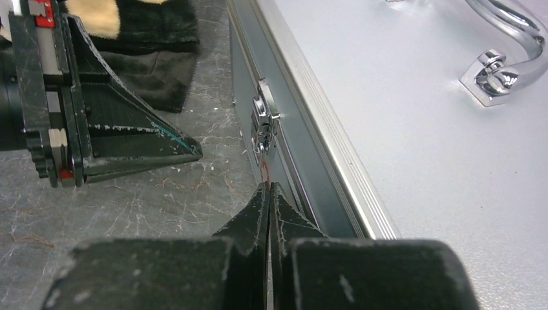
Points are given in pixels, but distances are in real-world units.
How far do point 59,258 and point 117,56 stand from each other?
21.5cm

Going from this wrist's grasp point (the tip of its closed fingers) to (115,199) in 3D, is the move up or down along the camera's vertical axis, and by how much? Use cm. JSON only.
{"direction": "down", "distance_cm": 2.1}

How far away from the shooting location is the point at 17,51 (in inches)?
5.58

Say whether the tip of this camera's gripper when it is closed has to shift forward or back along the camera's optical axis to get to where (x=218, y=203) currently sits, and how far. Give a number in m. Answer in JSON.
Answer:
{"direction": "forward", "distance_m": 0.098}

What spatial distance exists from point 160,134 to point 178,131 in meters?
0.013

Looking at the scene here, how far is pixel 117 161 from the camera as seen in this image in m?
0.170

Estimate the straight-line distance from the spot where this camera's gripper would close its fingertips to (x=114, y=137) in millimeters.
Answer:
110

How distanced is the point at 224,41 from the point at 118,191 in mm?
240

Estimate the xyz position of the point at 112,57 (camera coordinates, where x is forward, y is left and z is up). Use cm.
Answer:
(31.1, 18.0, 11.1)

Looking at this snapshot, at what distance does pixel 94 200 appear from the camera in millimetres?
240

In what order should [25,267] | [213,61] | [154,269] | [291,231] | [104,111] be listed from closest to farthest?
[154,269]
[291,231]
[104,111]
[25,267]
[213,61]

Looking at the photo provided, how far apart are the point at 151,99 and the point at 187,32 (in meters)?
0.091

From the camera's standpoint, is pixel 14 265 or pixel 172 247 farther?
pixel 14 265

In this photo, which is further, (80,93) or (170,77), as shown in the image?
(170,77)

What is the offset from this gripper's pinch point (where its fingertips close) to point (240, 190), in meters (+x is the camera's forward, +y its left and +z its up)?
(0.108, 0.028, -0.015)

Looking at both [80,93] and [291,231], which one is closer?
[291,231]

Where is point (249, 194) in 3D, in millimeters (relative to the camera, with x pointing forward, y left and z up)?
(255, 21, -35)

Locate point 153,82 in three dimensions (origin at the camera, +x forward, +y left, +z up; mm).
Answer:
(310, 132, 82)

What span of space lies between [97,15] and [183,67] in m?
0.097

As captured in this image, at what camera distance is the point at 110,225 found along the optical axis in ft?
0.753

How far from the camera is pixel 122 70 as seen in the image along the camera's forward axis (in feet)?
1.028

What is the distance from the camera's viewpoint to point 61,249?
216 millimetres

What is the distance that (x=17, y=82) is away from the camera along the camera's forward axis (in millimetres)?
144

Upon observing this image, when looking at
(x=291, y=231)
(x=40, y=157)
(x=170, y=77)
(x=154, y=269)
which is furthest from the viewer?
(x=170, y=77)

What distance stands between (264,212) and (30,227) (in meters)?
0.232

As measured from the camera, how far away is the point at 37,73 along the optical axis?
0.143 meters

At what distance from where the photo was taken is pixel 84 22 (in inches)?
11.32
